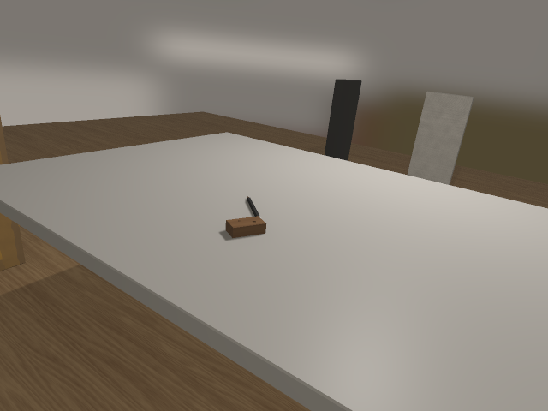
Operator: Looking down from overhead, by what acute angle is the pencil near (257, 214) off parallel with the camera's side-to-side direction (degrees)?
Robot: 76
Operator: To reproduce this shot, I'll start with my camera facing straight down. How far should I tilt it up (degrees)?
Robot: 69
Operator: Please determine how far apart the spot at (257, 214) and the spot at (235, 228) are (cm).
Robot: 9.6
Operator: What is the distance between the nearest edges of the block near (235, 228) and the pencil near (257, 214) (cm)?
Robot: 1.0
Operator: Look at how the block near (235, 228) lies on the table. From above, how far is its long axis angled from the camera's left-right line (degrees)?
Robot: 28
